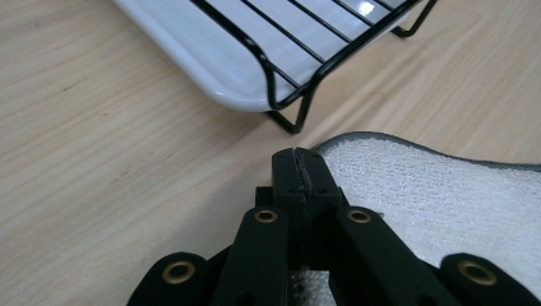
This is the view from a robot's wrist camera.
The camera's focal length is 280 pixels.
what is distance of the spot at column 42, row 50 to the camera
Give it in mm. A rough figure will do. Number only.
Answer: 146
Distance from camera: which is greater, the spot at column 166, row 218 or the spot at column 305, row 194?
Answer: spot at column 166, row 218
how about the white tray @ column 211, row 70, is it farther than 50 millimetres from the camera
True or false?
Answer: true
How far does the spot at column 255, row 73 lie from the point of view of this shot? Give it in mm. A rough figure will do. Number only.
Answer: 113
Camera distance of the spot at column 91, row 255? Give it in mm. A rough figure will do. Number only.
Answer: 104
What's the distance to the spot at column 322, row 96 from the camera position? Give it in mm. A rough figure will do. Number only.
Answer: 148
Camera-to-spot at column 505, row 237 range? Give it in mm. A rough figure will do. Number only.
Answer: 117
How distant is the spot at column 505, row 237 from the white tray @ column 211, row 70? Give it in mm. A rough figure will do. Number only.
Answer: 143
